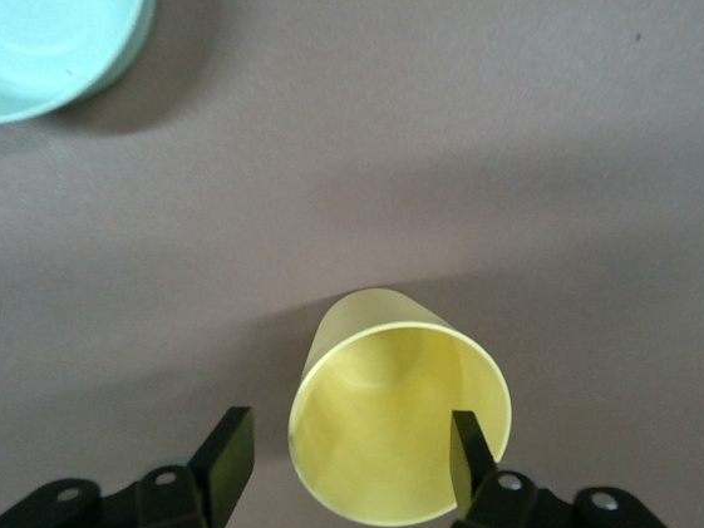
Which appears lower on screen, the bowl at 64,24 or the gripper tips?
the gripper tips
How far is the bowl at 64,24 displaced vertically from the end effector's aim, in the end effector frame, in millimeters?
up 158 mm
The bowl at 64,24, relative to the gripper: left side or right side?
left
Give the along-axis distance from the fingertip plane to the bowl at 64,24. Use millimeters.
roughly 48 mm
